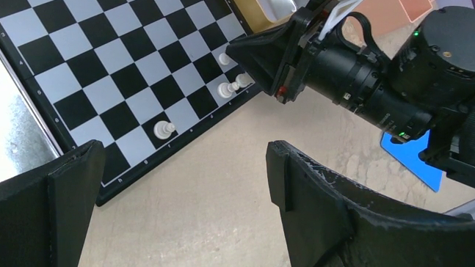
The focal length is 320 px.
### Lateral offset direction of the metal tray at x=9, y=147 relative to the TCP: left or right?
left

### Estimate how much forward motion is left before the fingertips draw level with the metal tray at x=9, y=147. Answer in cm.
7.9

